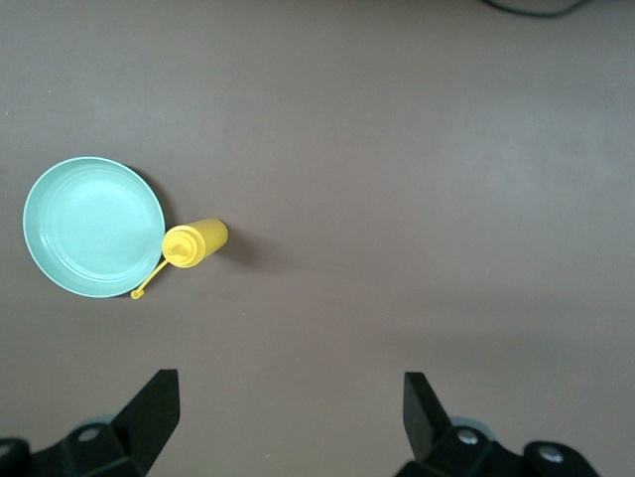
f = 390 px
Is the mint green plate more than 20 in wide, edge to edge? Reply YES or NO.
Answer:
NO
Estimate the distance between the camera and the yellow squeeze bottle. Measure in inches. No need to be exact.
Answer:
Around 17 in
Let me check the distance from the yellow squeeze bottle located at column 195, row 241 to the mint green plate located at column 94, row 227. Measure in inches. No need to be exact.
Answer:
Around 9 in
